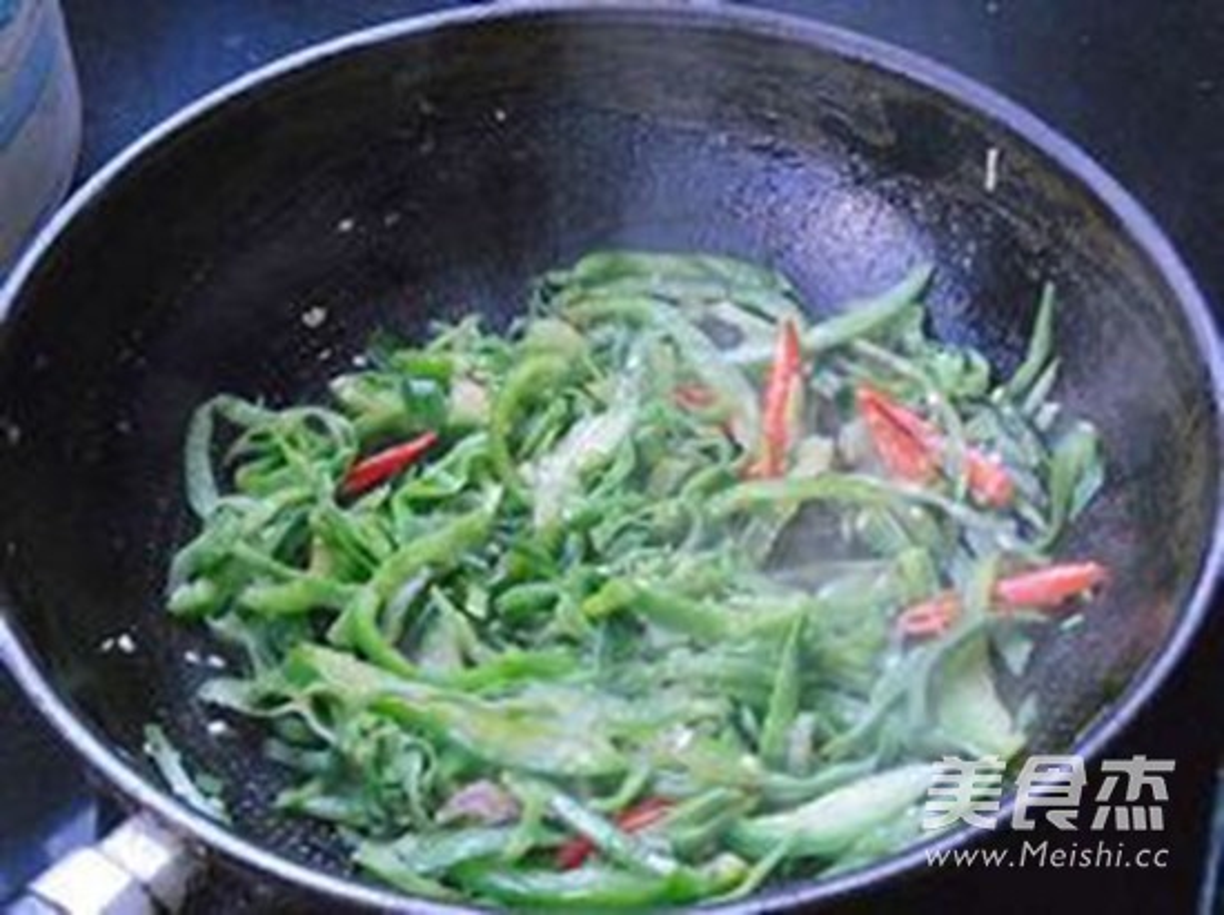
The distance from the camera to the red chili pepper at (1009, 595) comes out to 79 cm.
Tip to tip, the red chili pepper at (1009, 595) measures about 5 cm.
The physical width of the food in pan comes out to 22 cm.
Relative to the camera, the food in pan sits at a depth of 79 cm.
